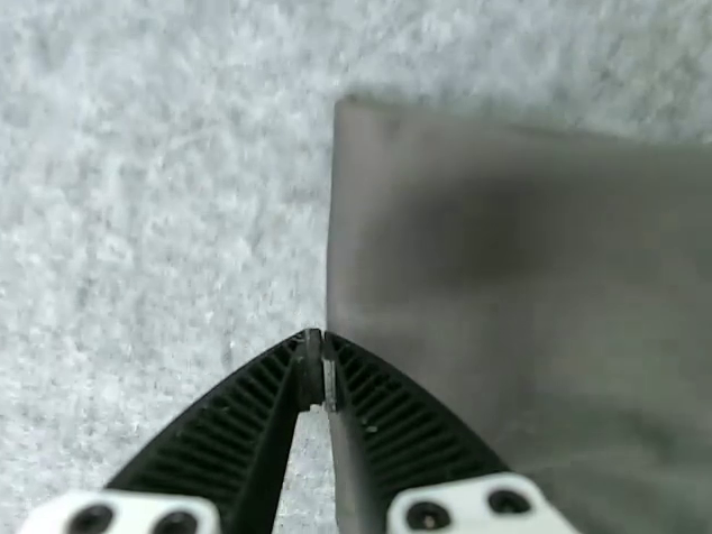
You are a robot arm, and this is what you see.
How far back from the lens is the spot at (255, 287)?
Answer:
Approx. 15.5cm
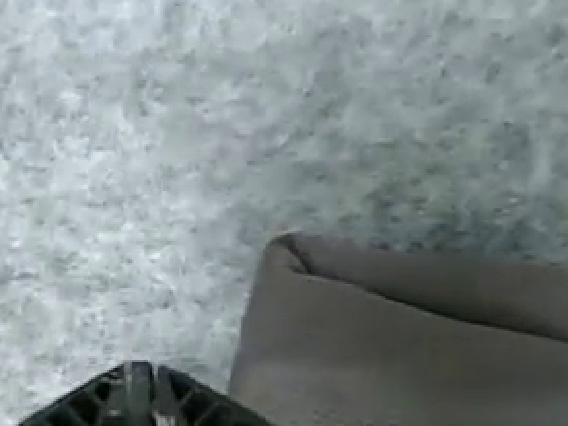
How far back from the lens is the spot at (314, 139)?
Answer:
Approx. 13.2cm
